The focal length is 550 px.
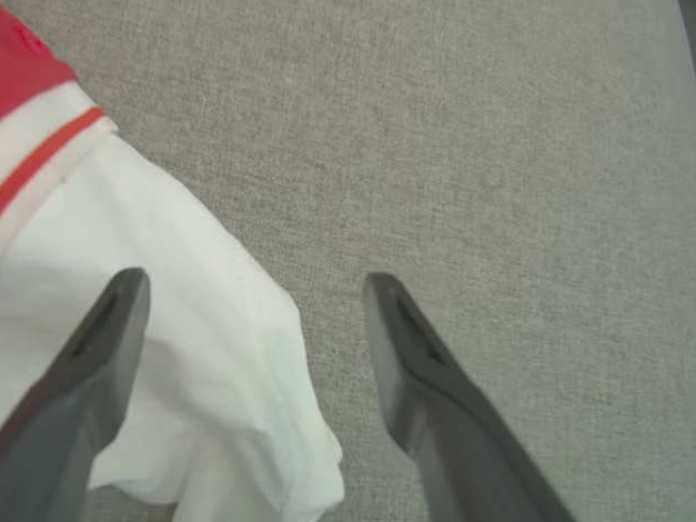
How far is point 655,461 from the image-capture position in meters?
0.233

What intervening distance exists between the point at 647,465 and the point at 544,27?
0.184 meters

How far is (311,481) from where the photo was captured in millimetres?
140

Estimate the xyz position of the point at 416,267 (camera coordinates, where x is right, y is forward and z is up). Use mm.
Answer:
(22, 193, -2)

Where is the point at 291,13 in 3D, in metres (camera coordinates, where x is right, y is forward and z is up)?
(-0.020, 0.190, 0.088)

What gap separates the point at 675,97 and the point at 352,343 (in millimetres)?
227

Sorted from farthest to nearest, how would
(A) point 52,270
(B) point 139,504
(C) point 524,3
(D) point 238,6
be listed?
1. (C) point 524,3
2. (D) point 238,6
3. (B) point 139,504
4. (A) point 52,270

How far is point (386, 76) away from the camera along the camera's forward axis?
0.206 m

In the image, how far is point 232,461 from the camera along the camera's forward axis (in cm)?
13.4

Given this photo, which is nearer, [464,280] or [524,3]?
[464,280]

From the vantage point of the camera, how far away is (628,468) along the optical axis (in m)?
0.224

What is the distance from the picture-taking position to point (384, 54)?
0.207 meters

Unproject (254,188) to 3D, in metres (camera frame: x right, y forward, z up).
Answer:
(-0.029, 0.169, 0.023)

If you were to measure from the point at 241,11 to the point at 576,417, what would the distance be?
0.186 m

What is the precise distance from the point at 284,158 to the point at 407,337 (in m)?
0.100

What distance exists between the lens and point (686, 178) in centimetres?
28.4

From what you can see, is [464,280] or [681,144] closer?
[464,280]

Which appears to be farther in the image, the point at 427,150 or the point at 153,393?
the point at 427,150

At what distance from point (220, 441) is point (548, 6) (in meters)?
0.241

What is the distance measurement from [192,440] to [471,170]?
0.141m

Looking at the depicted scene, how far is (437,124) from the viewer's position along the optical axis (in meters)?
0.213

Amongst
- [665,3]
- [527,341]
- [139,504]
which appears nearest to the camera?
[139,504]

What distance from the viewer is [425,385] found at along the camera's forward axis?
0.085 m
